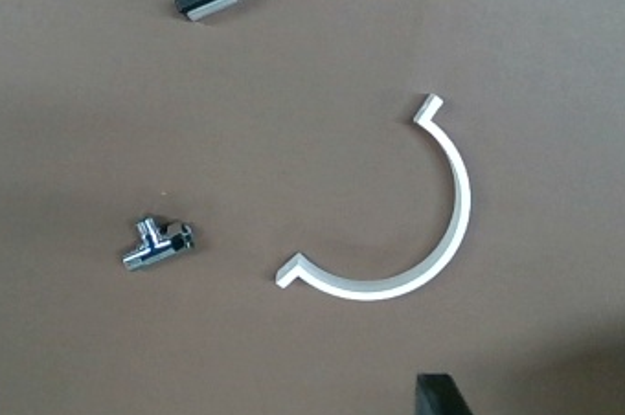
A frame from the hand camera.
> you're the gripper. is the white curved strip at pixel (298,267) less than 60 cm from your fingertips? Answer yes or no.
yes
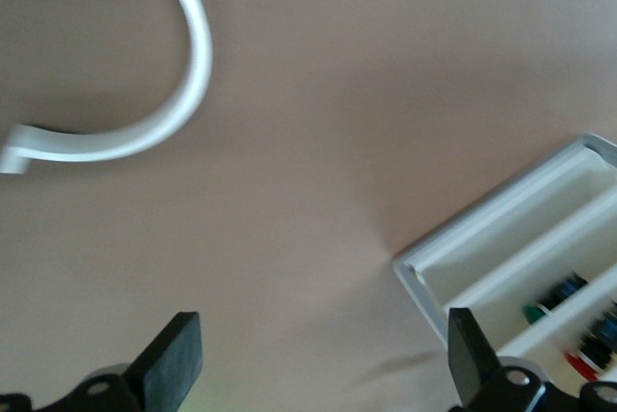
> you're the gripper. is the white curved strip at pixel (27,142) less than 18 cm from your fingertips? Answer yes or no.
no
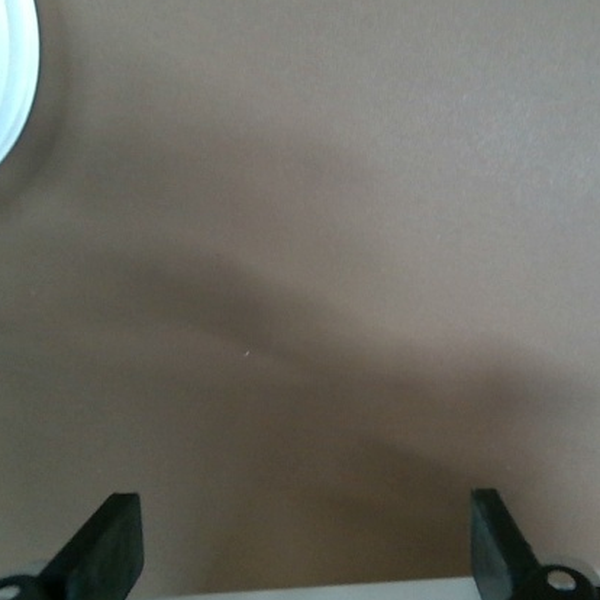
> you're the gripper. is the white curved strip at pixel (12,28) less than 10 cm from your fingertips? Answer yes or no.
no
